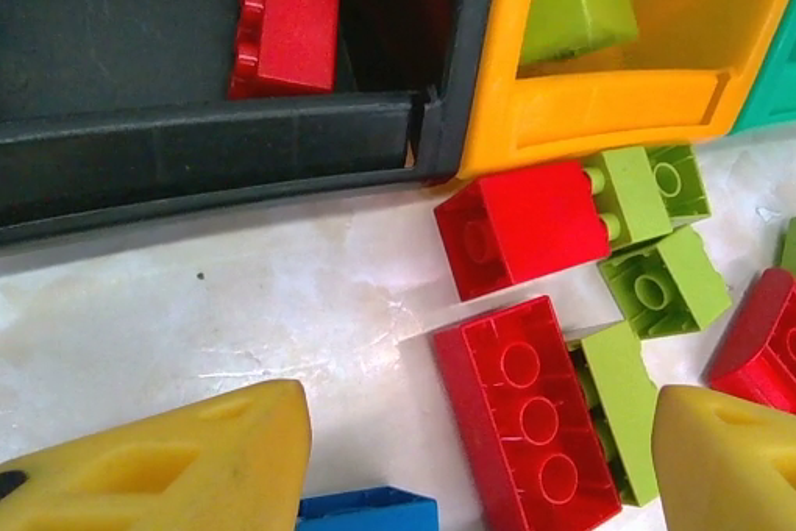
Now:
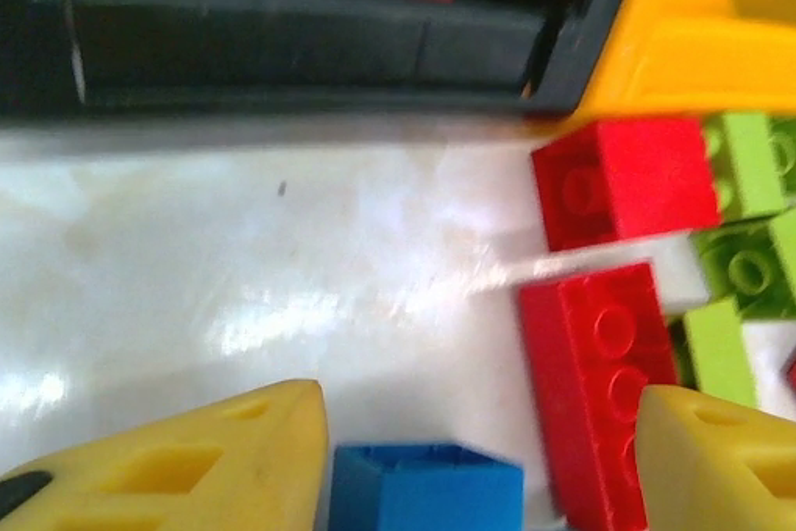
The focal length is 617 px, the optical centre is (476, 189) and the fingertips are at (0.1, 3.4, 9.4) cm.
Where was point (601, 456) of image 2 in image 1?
[517, 481]
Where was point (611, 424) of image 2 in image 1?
[526, 449]
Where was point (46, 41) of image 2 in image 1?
out of view
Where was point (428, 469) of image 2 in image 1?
[347, 514]
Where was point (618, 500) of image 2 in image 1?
[541, 520]
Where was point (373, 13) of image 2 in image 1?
[254, 117]
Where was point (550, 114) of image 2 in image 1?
[436, 178]
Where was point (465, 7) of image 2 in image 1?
[338, 100]
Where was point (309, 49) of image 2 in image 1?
[201, 156]
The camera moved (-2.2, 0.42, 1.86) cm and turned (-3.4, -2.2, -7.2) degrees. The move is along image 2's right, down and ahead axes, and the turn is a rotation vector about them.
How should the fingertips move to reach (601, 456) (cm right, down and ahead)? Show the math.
Same point in image 1: (517, 481)
Lens distortion: small
With the camera's turn undone = (517, 481) rotated by (3.4, 2.2, 7.2) degrees = (506, 442)
Parallax in x = 506 - 601 = -95 px
Pixels from centre = 506 - 476 = 30 px
Depth = (focal length * move right - pixels from centre * move ahead) / parallax = (617 * (-2.2) - 30 * 1.86) / (-95) = (-1357.4 - 55.8) / (-95) = -1413.2 / (-95) = 14.9 cm
Right of the camera = (x - centre x) * depth / focal length = (601 - 476) * 14.9 / 617 = 3.0 cm
Down from the camera = (y - centre y) * depth / focal length = (456 - 189) * 14.9 / 617 = 6.4 cm
Offset = (right, down, depth) - fingertips = (3.0, 6.4, 14.9) - (0.1, 3.4, 9.4) = (2.9, 3.0, 5.5) cm
Between the fingers? no
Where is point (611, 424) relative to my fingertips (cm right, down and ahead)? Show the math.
Same point in image 1: (526, 449)
Lens distortion: small
With the camera's turn undone = (526, 449) rotated by (3.4, 2.2, 7.2) degrees = (518, 413)
Parallax in x = 518 - 611 = -93 px
Pixels from centre = 518 - 476 = 42 px
Depth = (focal length * move right - pixels from centre * move ahead) / parallax = (617 * (-2.2) - 42 * 1.86) / (-93) = (-1357.4 - 78.12) / (-93) = -1435.52 / (-93) = 15.4 cm
Right of the camera = (x - centre x) * depth / focal length = (611 - 476) * 15.4 / 617 = 3.4 cm
Down from the camera = (y - centre y) * depth / focal length = (424 - 189) * 15.4 / 617 = 5.9 cm
Offset = (right, down, depth) - fingertips = (3.4, 5.9, 15.4) - (0.1, 3.4, 9.4) = (3.3, 2.5, 6.0) cm
Between the fingers? no
